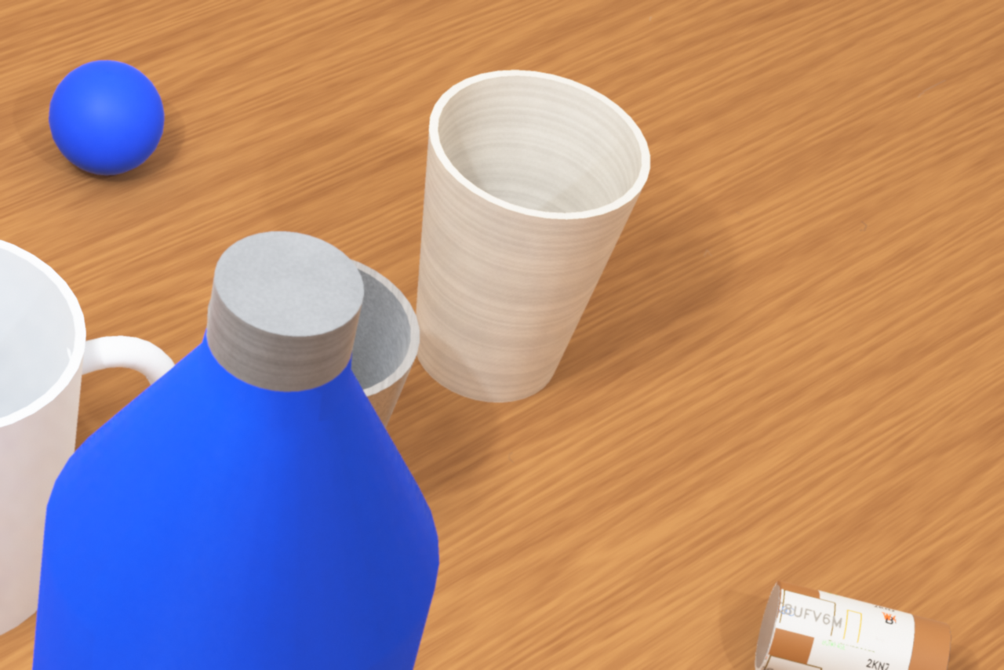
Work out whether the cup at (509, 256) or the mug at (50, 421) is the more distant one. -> cup
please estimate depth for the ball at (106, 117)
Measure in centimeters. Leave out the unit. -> 91.3
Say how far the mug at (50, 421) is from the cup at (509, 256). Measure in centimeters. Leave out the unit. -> 18.7
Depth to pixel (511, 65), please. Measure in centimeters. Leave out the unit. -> 104.6
